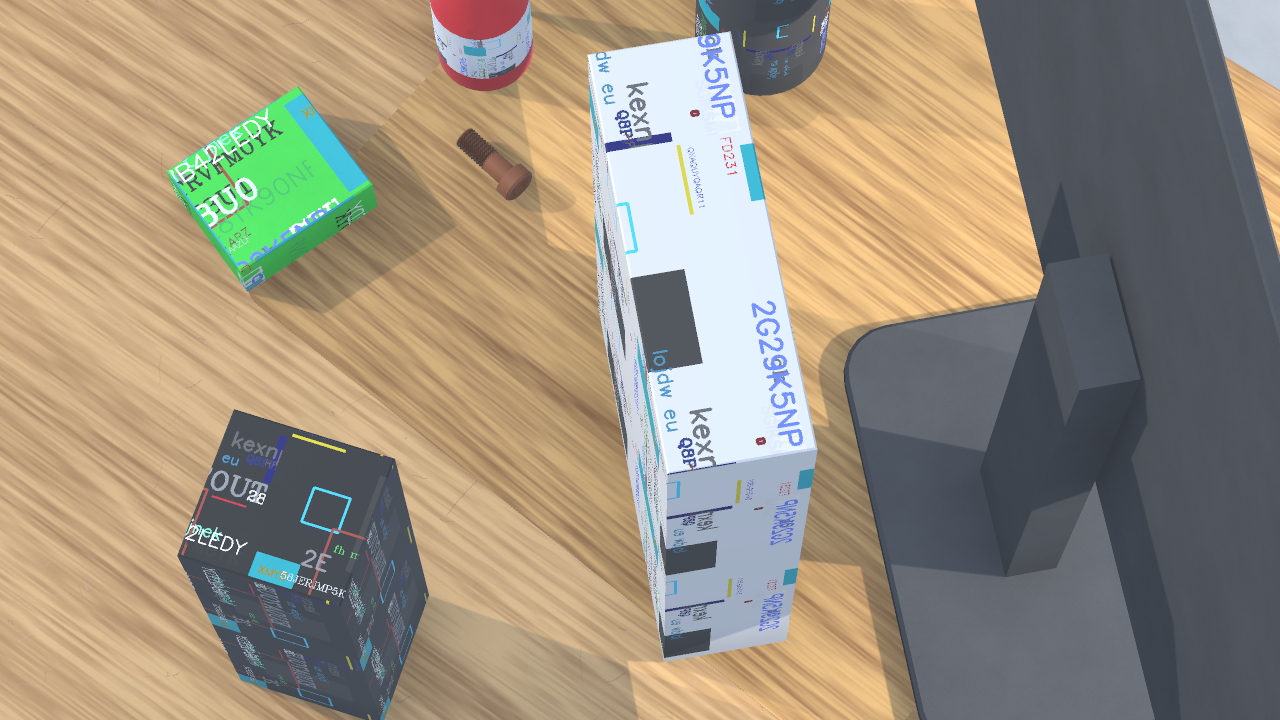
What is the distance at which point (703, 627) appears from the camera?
56.05 inches

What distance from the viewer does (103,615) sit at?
4.859 ft

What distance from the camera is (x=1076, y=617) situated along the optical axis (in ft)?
4.82

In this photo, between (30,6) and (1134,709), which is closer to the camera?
(1134,709)

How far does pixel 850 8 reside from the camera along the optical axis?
1.59m

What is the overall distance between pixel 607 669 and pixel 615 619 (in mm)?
25

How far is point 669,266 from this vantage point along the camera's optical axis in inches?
48.25

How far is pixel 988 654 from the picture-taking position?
1.46 metres

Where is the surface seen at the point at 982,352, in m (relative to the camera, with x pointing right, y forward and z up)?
(0.168, 1.515, 0.004)

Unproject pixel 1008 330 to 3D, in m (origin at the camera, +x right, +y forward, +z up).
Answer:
(0.182, 1.518, 0.015)

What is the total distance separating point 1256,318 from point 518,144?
1.963ft

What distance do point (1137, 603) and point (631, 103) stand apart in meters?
0.31

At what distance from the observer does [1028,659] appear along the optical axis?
1.46m

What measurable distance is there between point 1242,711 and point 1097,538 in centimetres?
32.7

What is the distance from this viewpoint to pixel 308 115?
1.54 m

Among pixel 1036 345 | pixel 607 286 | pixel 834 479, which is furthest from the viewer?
pixel 834 479

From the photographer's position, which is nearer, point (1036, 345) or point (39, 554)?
point (1036, 345)
